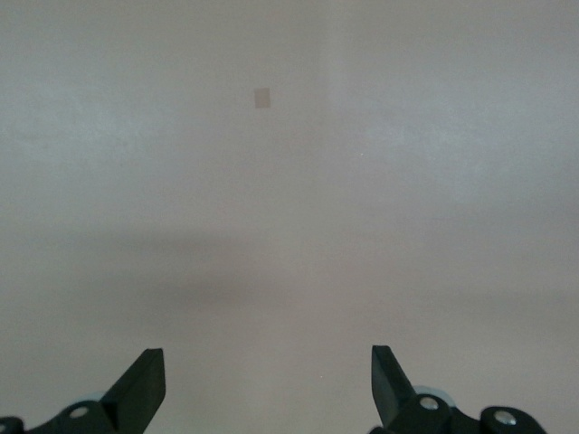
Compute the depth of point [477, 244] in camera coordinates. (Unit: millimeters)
562 millimetres

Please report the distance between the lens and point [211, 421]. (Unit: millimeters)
630 millimetres

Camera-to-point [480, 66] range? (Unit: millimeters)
521 millimetres

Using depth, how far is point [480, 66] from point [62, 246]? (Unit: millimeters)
729 millimetres

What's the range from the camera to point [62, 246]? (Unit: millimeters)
590 millimetres

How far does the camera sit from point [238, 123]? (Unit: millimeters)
548 millimetres

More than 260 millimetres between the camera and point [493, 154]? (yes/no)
yes

